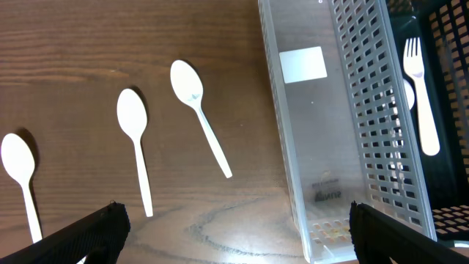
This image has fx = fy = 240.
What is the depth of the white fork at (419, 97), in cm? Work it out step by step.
True size ≈ 16.2 cm
Endpoints: (409, 38), (430, 155)
Size in pixels = √((430 - 409)² + (155 - 38)²) = 119 px
Distance = focal length · true size / size in pixels = 240 · 16.2 / 119 = 32.7 cm
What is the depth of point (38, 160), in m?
0.32
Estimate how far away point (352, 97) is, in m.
0.32
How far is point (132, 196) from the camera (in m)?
0.31
